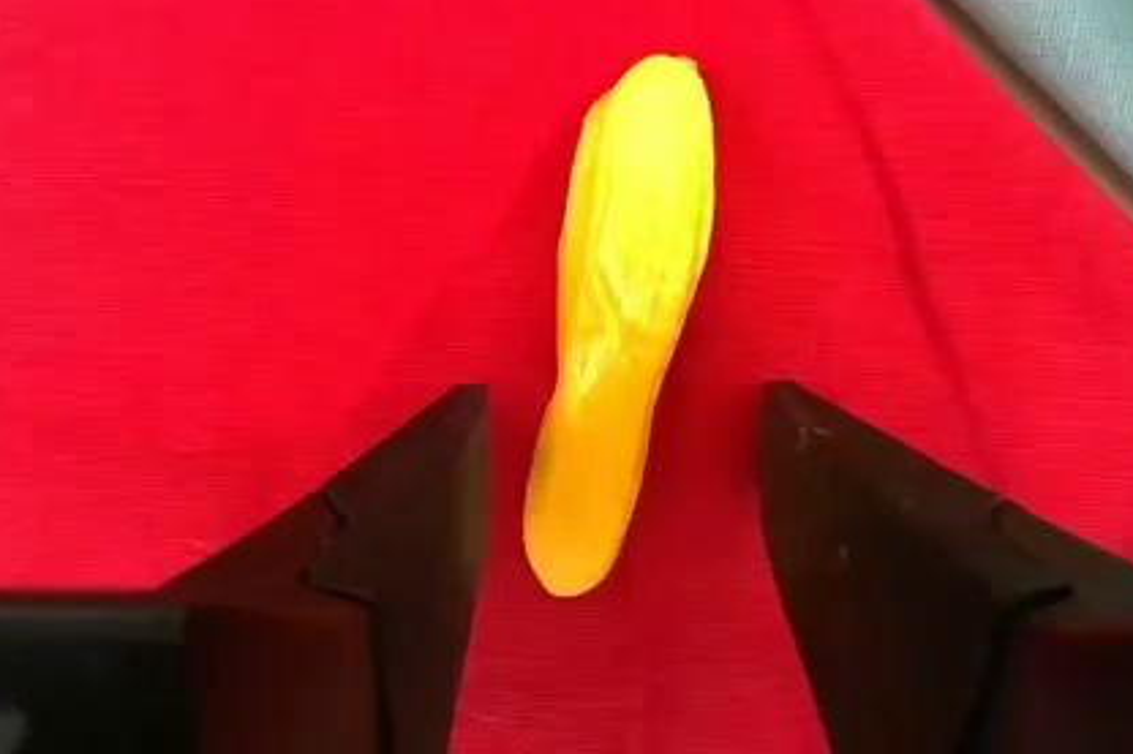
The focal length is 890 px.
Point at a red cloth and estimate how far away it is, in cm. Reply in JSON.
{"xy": [134, 55], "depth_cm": 11.3}
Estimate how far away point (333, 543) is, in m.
0.066
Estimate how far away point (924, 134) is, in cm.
11.0
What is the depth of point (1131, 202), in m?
0.111
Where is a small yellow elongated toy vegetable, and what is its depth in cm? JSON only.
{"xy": [635, 232], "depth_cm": 10.1}
